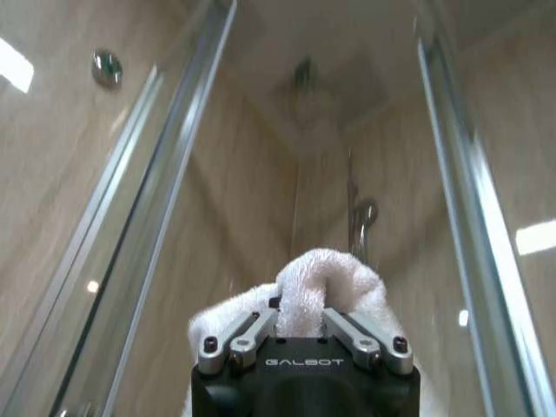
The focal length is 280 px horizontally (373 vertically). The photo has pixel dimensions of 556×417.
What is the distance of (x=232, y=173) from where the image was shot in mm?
1256

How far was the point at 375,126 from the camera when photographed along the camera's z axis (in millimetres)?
1365

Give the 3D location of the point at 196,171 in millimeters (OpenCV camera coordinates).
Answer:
(-339, -127, 1111)

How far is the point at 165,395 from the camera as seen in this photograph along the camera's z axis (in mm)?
851

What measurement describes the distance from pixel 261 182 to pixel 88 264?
2.649ft

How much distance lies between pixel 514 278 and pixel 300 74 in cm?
99.0

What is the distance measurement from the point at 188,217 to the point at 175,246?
102mm

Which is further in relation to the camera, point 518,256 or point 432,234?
point 432,234

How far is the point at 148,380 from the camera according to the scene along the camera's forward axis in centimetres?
82.7

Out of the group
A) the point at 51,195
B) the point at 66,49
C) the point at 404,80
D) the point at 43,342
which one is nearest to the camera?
the point at 43,342

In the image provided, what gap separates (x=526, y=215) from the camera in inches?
29.78

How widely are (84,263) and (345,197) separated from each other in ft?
3.286

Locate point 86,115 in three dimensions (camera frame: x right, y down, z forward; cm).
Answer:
(-58.4, -22.0, 83.5)

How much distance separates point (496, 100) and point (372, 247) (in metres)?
0.553

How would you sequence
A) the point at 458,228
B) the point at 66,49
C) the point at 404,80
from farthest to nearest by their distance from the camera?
the point at 404,80, the point at 66,49, the point at 458,228

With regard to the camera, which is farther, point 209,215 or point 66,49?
point 209,215

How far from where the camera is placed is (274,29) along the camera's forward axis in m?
1.210

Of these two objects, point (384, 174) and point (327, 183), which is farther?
point (327, 183)

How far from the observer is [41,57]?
2.563ft

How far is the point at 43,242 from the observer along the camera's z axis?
2.280 feet

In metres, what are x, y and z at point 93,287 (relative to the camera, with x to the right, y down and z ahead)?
(-0.468, 0.133, 0.694)

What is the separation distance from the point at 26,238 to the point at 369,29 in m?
1.236

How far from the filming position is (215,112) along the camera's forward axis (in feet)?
4.129
